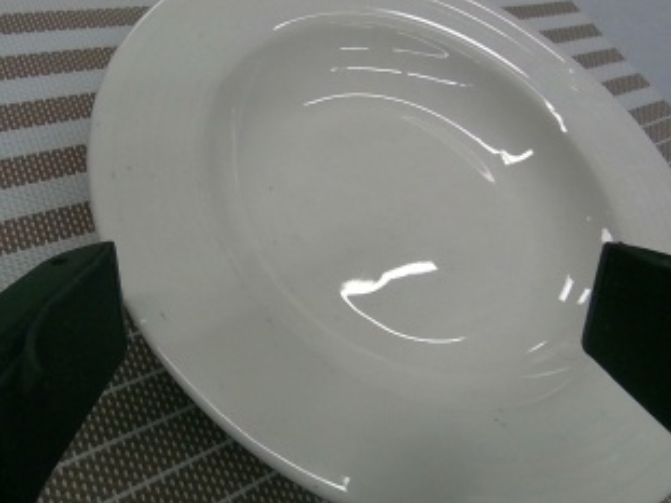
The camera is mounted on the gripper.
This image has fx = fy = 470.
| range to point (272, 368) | 110 millimetres |
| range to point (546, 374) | 148 millimetres |
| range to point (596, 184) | 193 millimetres |
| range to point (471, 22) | 208 millimetres |
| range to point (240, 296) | 119 millimetres |
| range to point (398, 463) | 108 millimetres |
